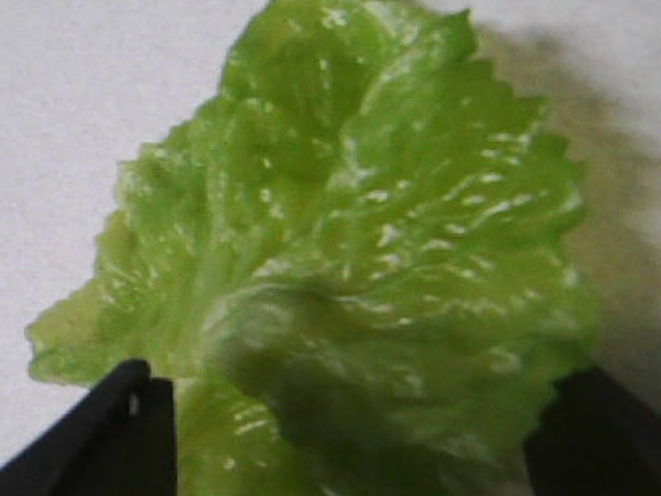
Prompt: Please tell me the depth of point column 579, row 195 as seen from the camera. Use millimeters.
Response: It's roughly 113 millimeters from the lens.

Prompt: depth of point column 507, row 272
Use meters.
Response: 0.113 meters or so.

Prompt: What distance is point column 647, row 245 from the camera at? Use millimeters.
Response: About 127 millimeters.

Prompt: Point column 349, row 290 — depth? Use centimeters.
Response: 12.7 centimeters, roughly.

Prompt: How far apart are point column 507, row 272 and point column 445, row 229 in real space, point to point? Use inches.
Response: Roughly 0.4 inches in a straight line.

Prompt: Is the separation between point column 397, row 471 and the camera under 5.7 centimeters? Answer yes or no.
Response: No.

